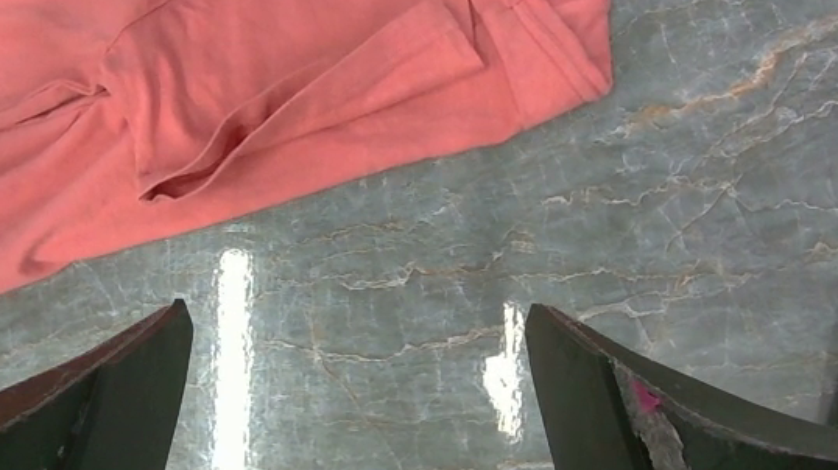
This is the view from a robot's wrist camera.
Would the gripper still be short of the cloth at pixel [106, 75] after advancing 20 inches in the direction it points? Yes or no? No
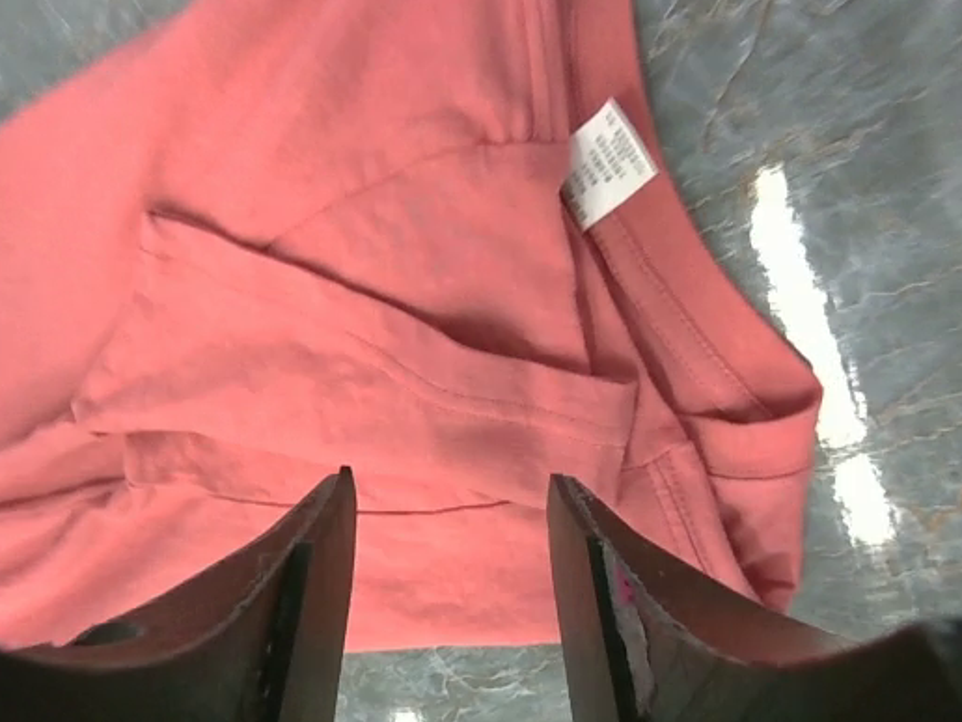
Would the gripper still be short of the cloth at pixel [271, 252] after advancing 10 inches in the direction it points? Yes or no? No
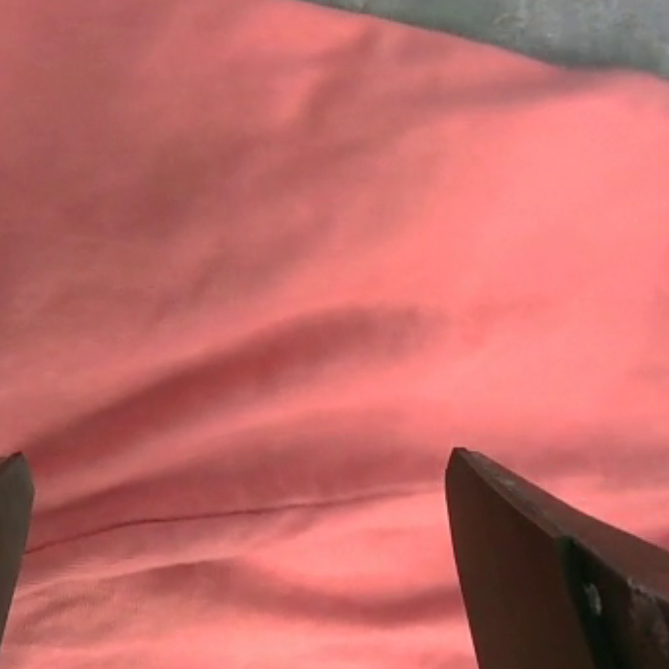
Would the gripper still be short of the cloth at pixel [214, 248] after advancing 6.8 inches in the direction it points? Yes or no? No
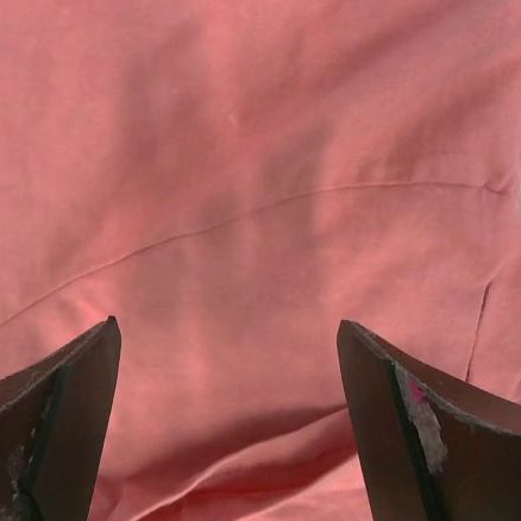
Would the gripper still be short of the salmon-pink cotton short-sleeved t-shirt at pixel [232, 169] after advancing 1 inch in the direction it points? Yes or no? Yes
